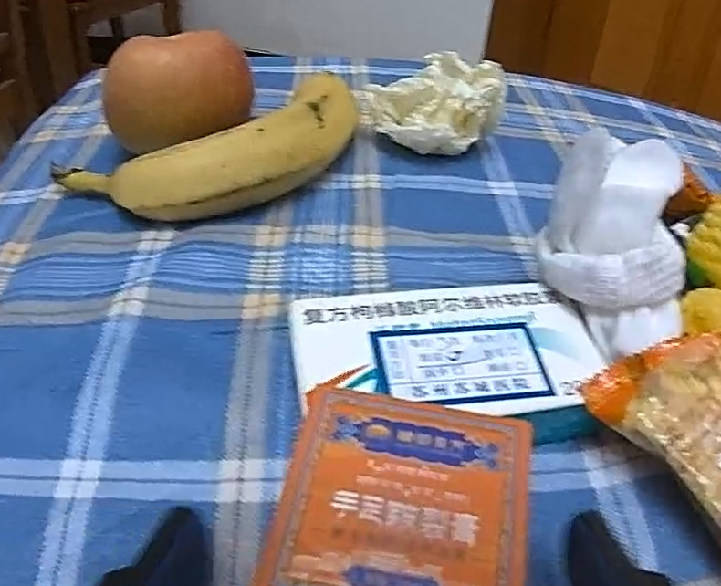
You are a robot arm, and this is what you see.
(1) Is the spot at pixel column 29, row 58 less than 0.6 m out from the lens?
Solution: Nope
(2) Is the spot at pixel column 561, row 538 less than 0.09 m out from the lens?
Solution: Nope
(3) Is the spot at pixel column 316, row 435 less than 0.18 m out from the lens?
Solution: Yep
(4) Is the spot at pixel column 395, row 159 less than 0.1 m out from the lens?
Solution: Nope
